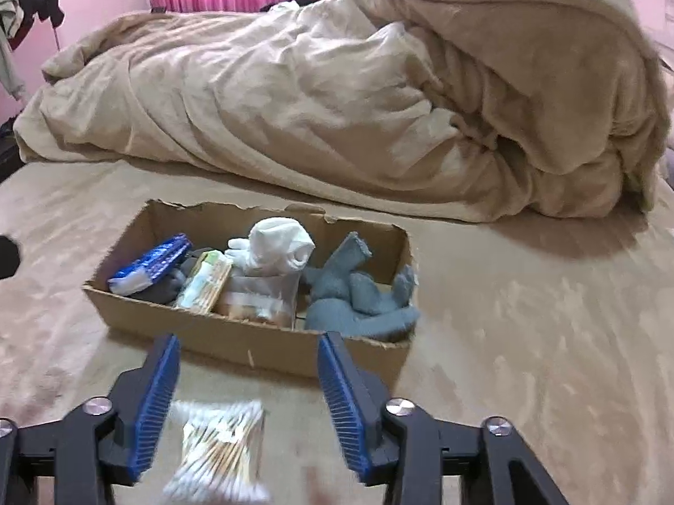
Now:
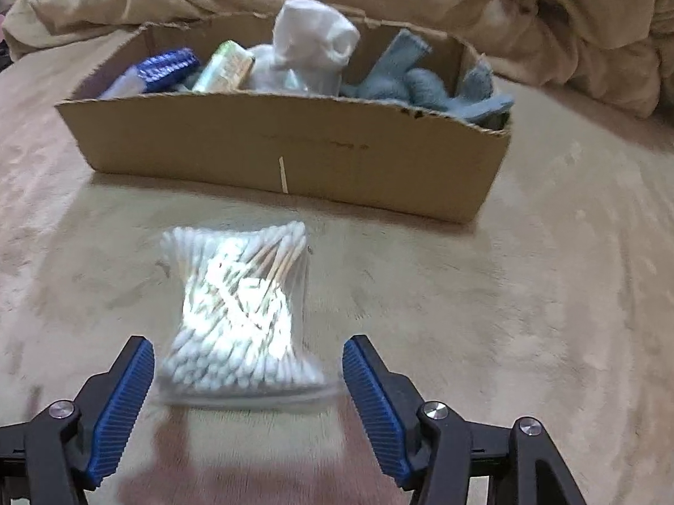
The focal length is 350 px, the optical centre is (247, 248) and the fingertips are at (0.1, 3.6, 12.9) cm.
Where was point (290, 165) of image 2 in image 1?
[255, 355]
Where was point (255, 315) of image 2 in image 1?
[227, 460]
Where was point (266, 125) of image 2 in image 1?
[237, 336]
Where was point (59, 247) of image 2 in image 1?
[86, 390]
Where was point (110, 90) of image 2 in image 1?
[122, 279]
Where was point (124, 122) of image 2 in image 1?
[133, 313]
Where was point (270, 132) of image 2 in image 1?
[240, 338]
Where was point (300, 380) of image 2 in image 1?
[254, 498]
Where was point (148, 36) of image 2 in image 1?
[151, 214]
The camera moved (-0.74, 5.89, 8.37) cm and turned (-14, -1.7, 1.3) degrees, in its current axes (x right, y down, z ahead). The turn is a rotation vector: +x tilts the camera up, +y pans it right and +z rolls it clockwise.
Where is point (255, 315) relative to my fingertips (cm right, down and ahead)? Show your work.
In image 1: (227, 460)
Lens distortion: too large to triangulate
Depth by eye ≈ 13.5 cm
Right of the camera = (x − centre x) × depth / focal length = (255 − 247) × 13.5 / 350 = 0.3 cm
Down from the camera = (y − centre y) × depth / focal length = (315 − 248) × 13.5 / 350 = 2.6 cm
From the fingertips = (right, down, depth) − fingertips = (0.3, 2.6, 13.5) − (0.1, 3.6, 12.9) = (0.2, -1.0, 0.6) cm
Would the fingertips close on that exact spot? maybe
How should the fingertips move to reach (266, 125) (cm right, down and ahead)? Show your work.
In image 1: (237, 336)
Lens distortion: small
Corrected for the turn = (237, 336) rotated by (14, 1.7, -1.3) degrees = (249, 249)
Disparity in y = 249 − 125 = 124 px
Pixels from centre = 249 − 248 = 1 px
Depth = (focal length × move down − pixels from centre × move ahead) / disparity = (350 × 5.89 − 1 × 8.37) / 124 = (2061.5 − 8.37) / 124 = 2053.13 / 124 = 16.6 cm
Right of the camera ≈ 0.9 cm
Down from the camera ≈ -6.1 cm
From the fingertips = (right, down, depth) − fingertips = (0.9, -6.1, 16.6) − (0.1, 3.6, 12.9) = (0.8, -9.7, 3.7) cm
Would the fingertips close on that exact spot? no
